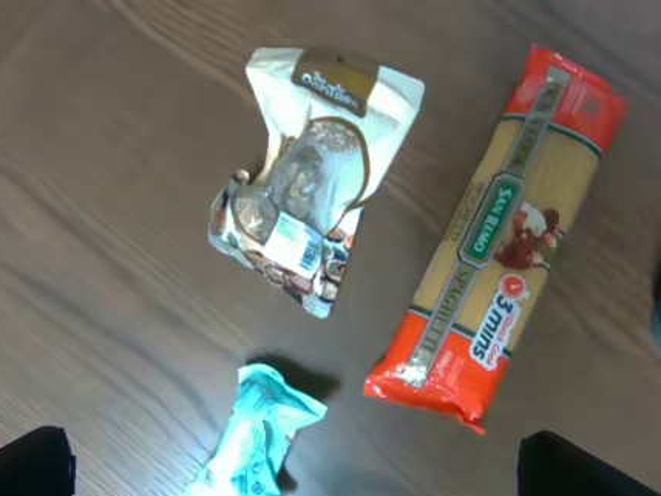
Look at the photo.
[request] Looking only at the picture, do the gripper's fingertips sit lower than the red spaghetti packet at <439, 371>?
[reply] Yes.
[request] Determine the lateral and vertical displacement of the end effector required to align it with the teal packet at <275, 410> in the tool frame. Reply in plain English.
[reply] The sideways and vertical offset from the gripper's axis to the teal packet at <275, 410> is 0.013 meters to the left and 0.180 meters down.
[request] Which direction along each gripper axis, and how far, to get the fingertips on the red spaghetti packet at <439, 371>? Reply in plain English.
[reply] Move the gripper 0.111 meters to the right, 0.159 meters down and 0.242 meters forward.
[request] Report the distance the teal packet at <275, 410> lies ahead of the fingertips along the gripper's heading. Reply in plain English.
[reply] Estimated 0.222 meters.
